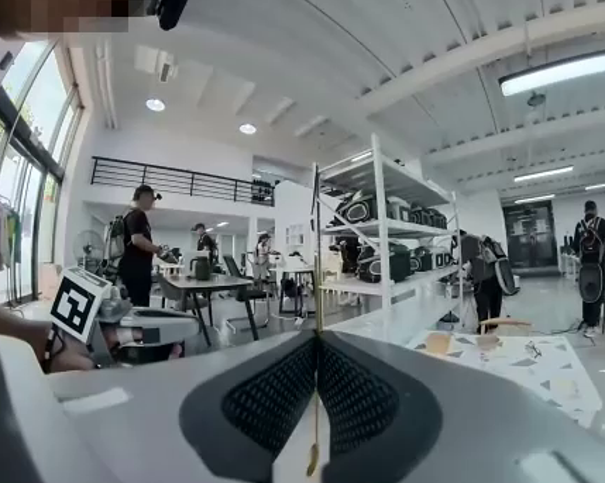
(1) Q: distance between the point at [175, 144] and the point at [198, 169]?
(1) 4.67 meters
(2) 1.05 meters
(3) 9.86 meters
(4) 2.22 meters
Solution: (2)
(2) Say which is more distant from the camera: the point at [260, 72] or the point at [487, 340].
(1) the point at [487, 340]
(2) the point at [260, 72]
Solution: (2)
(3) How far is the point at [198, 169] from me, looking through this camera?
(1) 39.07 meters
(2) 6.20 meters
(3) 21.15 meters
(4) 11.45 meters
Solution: (2)
